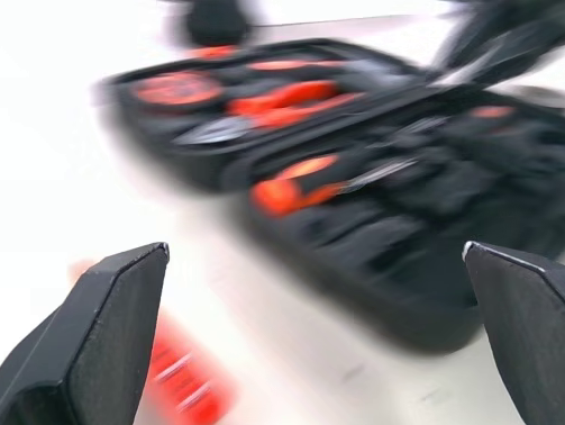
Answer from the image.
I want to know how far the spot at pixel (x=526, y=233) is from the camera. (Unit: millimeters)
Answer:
210
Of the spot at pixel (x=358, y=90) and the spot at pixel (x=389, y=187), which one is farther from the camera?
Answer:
spot at pixel (x=358, y=90)
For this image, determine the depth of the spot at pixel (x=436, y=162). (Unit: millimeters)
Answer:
255
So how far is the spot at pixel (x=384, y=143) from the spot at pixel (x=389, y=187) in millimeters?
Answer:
40
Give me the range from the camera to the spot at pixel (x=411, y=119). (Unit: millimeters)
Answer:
311
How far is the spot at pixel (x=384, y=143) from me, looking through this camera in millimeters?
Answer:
270
